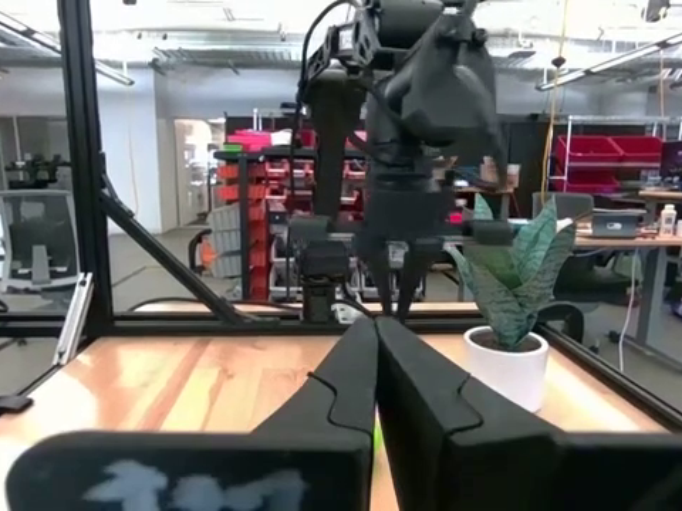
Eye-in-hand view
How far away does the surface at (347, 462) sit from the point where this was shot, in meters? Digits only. 0.034
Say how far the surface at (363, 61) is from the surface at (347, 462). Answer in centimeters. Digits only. 38.0
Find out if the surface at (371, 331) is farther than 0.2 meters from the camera No.
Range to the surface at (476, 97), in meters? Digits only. 0.309
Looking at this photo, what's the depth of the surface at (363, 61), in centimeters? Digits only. 37.2
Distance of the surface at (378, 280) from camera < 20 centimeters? No.
